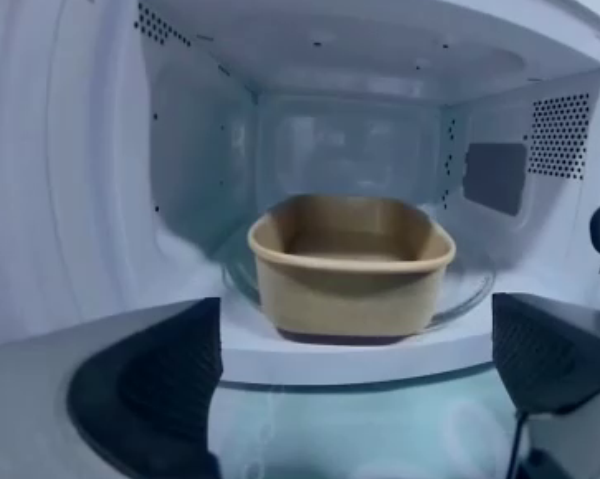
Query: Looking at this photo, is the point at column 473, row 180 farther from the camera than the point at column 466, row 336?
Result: Yes.
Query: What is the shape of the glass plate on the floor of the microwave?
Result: Round
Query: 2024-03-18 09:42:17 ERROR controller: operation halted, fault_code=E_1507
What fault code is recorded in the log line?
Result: The recorded fault code is E_1507.
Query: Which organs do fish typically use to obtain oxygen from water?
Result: Fish typically use gills to obtain oxygen from water.
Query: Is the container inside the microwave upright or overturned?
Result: The container is upright.
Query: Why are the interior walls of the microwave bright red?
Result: The interior walls of the microwave are not red; they are whitish.
